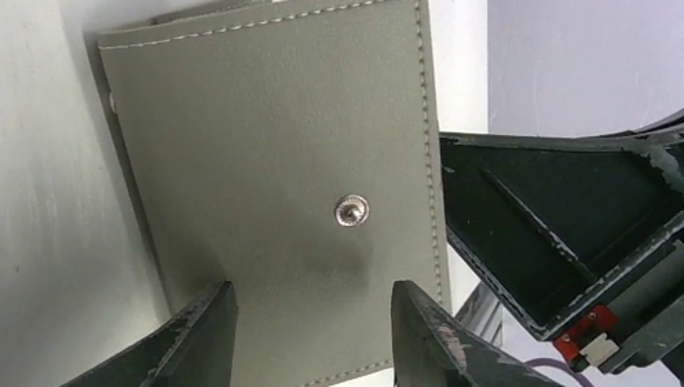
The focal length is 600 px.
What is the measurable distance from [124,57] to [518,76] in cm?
56.1

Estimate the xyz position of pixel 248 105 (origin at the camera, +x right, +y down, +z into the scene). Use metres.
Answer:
(-0.020, -0.019, 0.129)

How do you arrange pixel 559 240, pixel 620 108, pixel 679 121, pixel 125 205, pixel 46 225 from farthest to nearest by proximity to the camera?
pixel 620 108 → pixel 679 121 → pixel 559 240 → pixel 125 205 → pixel 46 225

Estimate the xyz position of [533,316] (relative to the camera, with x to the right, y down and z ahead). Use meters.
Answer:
(0.059, 0.038, 0.183)

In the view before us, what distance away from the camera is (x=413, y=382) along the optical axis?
0.109 meters

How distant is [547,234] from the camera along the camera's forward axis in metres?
0.184

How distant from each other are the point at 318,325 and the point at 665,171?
10.9 centimetres

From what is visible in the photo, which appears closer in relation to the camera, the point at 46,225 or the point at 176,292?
the point at 46,225

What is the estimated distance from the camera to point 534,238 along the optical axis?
187 mm

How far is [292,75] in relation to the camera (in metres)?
0.129

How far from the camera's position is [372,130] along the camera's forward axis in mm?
137

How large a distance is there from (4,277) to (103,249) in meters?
0.026

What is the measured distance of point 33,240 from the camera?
11.9cm

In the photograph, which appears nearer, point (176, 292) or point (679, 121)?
point (176, 292)

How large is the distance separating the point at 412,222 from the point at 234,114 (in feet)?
0.169

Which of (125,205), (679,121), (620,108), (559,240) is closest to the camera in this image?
(125,205)

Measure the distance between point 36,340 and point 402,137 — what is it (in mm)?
91

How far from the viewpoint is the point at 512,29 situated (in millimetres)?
623

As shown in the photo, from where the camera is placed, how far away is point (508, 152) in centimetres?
18.8

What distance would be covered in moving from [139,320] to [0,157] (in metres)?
0.055

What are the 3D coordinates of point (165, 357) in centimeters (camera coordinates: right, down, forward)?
(-2.8, 2.6, 9.2)

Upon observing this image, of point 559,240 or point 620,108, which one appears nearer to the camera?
point 559,240

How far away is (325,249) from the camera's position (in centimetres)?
14.7
